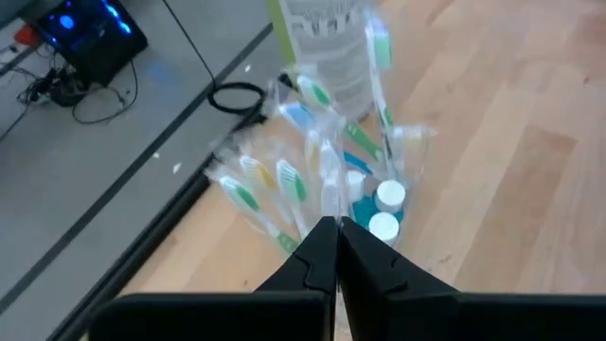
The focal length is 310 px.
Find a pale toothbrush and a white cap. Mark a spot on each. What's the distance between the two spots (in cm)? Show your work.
Pale toothbrush: at (259, 176), depth ≈ 19.2 cm
White cap: at (390, 190), depth ≈ 24.9 cm
Offset across the image ≈ 9.8 cm
Depth offset = 24.9 − 19.2 = 5.7 cm
Straight-line distance = √(offset across the image² + depth offset²) = √(9.8² + 5.7²) = 11.3 cm
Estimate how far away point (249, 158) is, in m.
0.191
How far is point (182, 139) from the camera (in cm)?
165.9
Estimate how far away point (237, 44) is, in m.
1.993
